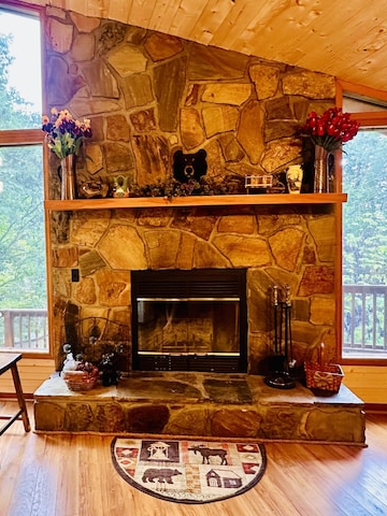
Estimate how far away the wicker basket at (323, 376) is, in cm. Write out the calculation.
Edge pixels: (304, 375), (344, 375)
True size ≈ 29.2 cm
Size in pixels = 344 − 304 = 40 px
Focal length ≈ 370 px
Distance from the camera = focal length × true size ÷ size in pixels = 370 × 29.2 ÷ 40 = 270.1 cm
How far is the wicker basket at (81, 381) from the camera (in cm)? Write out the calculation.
Edge pixels: (62, 380), (97, 380)
True size ≈ 26.0 cm
Size in pixels = 97 − 62 = 35 px
Distance from the camera = focal length × true size ÷ size in pixels = 370 × 26.0 ÷ 35 = 274.9 cm
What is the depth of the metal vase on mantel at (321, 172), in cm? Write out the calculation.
Edge pixels: (321, 146), (320, 193)
True size ≈ 36.1 cm
Size in pixels = √((321 − 320)² + (193 − 146)²) = 47 px
Distance from the camera = focal length × true size ÷ size in pixels = 370 × 36.1 ÷ 47 = 284.2 cm
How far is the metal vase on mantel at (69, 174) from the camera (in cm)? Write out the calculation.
Edge pixels: (67, 155), (68, 200)
True size ≈ 36.9 cm
Size in pixels = √((68 − 67)² + (200 − 155)²) = 45 px
Distance from the camera = focal length × true size ÷ size in pixels = 370 × 36.9 ÷ 45 = 303.4 cm
